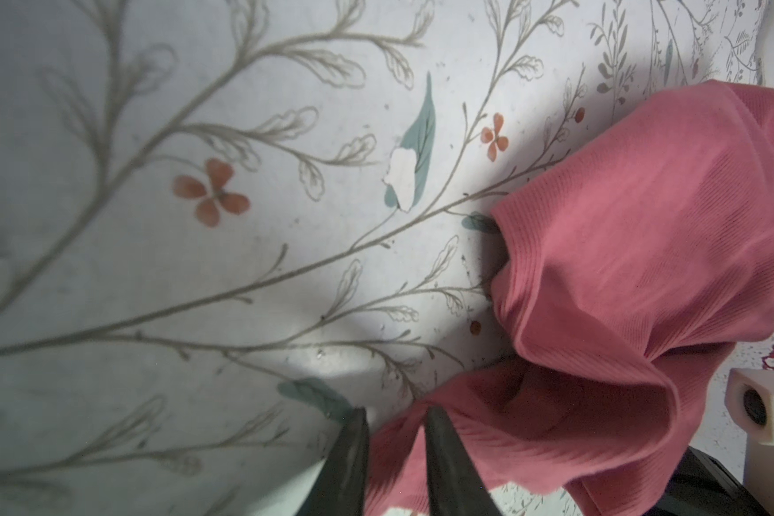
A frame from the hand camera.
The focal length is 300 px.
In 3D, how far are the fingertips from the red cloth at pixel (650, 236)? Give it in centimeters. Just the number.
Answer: 13.9
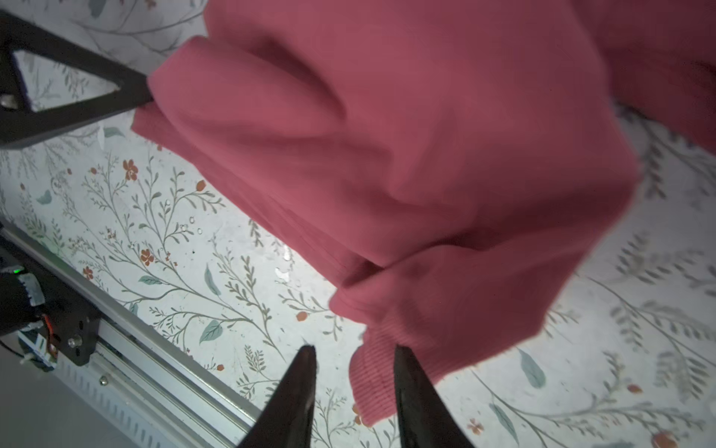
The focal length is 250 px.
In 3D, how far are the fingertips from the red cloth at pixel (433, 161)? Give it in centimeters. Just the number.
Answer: 9.4
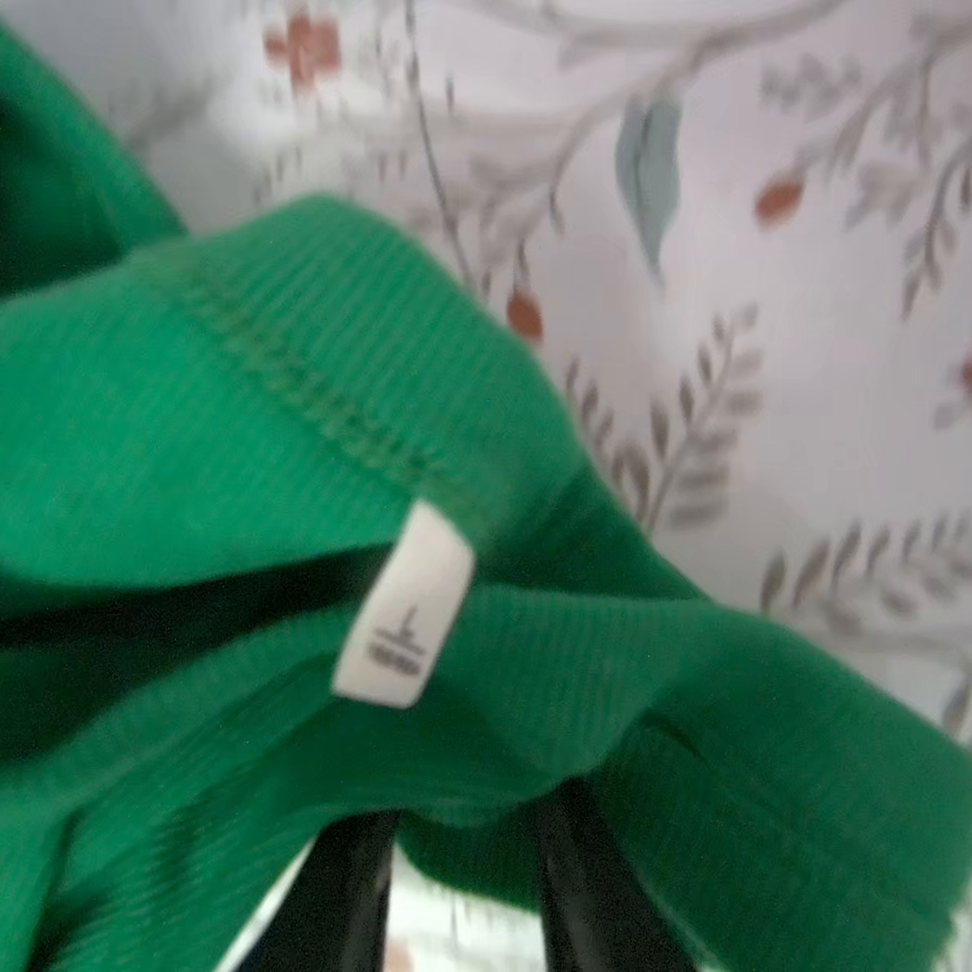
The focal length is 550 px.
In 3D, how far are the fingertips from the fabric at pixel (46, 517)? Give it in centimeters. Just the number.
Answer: 7.3
